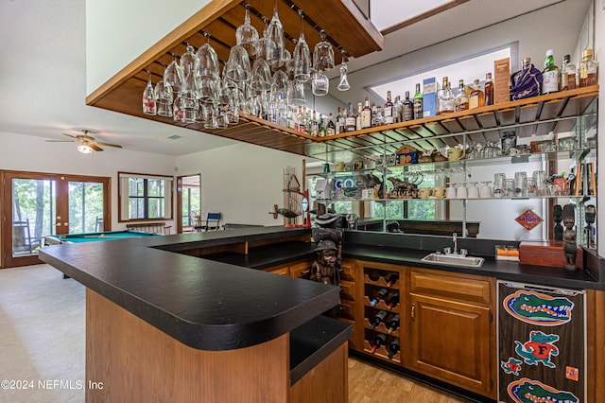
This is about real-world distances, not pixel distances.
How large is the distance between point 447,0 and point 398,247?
2.08 meters

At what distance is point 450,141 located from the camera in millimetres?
2770

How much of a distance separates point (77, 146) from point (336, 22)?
807cm

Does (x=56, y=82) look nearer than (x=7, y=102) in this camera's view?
Yes

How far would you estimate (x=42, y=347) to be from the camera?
8.81 ft

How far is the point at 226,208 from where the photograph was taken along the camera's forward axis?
7.25 m

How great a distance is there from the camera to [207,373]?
2.94ft

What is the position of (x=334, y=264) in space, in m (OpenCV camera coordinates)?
(0.27, 0.53, 2.37)

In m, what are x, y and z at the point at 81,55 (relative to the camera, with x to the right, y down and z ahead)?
(-2.41, -1.60, 3.05)

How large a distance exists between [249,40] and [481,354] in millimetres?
2351

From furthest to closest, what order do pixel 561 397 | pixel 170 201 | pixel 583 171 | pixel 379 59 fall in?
pixel 170 201, pixel 379 59, pixel 583 171, pixel 561 397

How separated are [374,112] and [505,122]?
1091 mm

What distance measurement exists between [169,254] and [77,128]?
19.5 feet

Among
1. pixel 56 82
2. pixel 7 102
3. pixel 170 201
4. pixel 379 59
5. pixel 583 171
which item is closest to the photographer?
pixel 583 171

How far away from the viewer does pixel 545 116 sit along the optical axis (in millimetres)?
2201

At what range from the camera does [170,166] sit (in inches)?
345

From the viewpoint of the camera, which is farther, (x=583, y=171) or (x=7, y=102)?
(x=7, y=102)

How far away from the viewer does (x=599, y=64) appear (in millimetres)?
1797

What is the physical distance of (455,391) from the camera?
200 centimetres

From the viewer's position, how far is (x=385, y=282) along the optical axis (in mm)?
2346

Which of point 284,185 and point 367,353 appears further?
point 284,185

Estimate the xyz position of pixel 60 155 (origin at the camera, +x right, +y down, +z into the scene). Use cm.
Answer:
(-585, -111, 672)

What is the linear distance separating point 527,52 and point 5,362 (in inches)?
219
